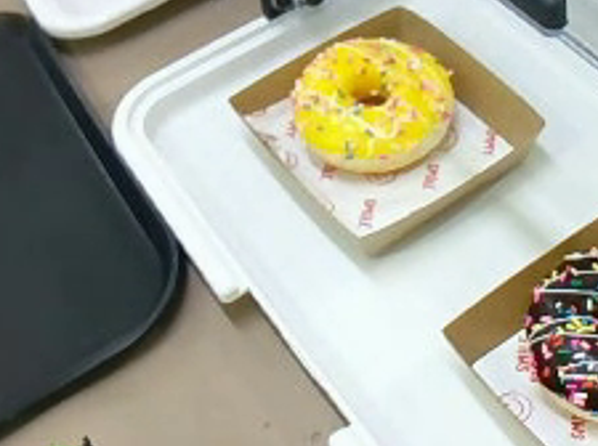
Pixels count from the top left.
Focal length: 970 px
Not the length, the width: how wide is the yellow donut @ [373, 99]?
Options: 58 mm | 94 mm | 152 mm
94 mm

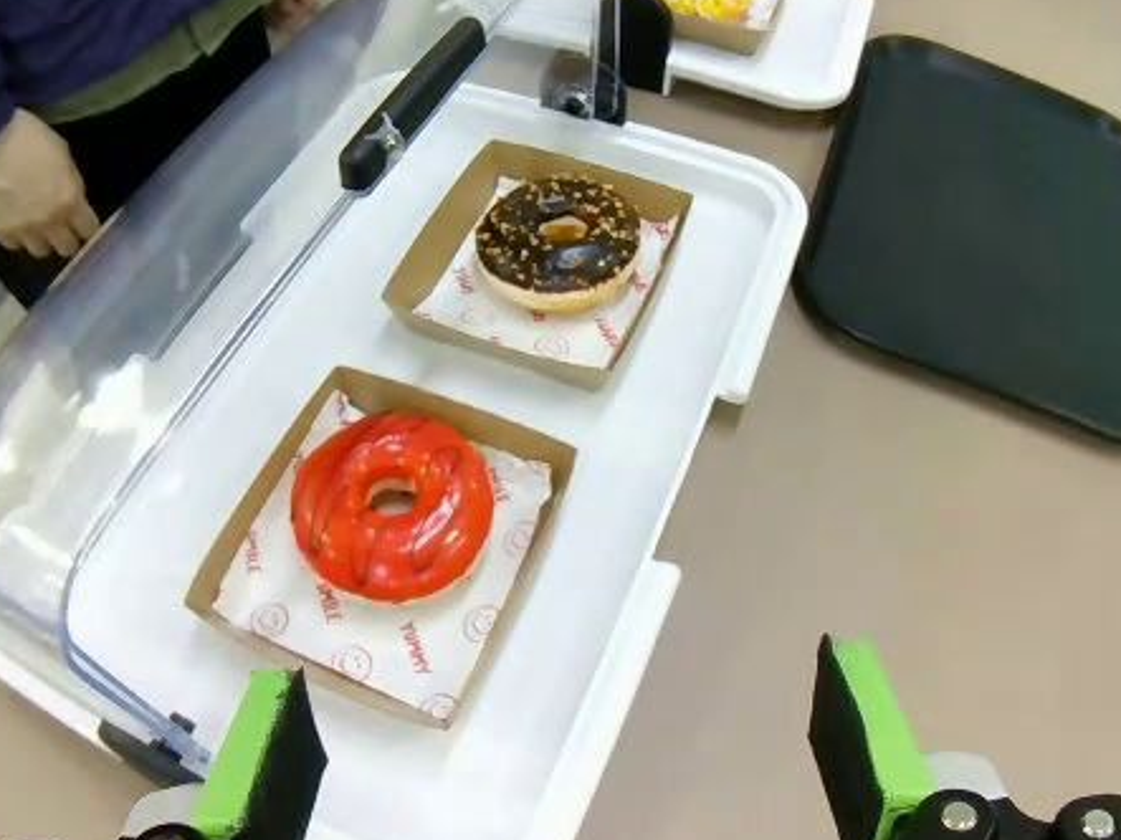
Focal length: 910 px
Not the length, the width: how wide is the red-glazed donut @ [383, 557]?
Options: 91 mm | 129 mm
91 mm

